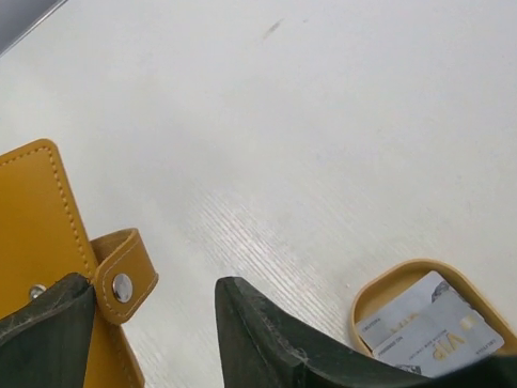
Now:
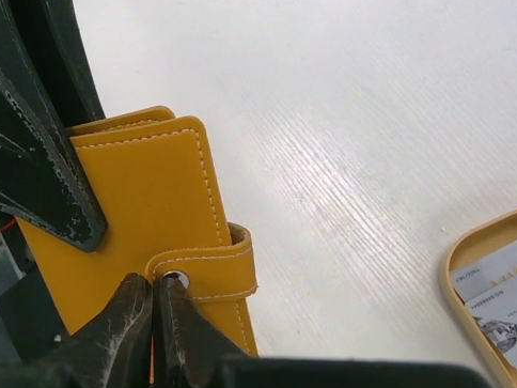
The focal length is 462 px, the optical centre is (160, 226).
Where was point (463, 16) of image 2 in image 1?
[341, 104]
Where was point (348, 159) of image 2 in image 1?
[260, 228]
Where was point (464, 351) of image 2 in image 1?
out of view
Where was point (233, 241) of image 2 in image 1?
moved
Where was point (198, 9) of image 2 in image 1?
[119, 101]
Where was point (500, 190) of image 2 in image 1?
[390, 248]
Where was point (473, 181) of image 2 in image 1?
[367, 241]
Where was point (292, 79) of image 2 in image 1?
[206, 160]
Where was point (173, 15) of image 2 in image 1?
[98, 107]
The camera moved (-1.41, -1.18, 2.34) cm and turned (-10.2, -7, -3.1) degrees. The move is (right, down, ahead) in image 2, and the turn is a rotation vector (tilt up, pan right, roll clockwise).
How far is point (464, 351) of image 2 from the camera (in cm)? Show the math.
In image 1: out of view, so can't triangulate
Depth by eye ~ 37.2 cm
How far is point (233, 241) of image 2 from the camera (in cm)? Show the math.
In image 1: it moved, so can't triangulate
Depth by eye ~ 15.2 cm
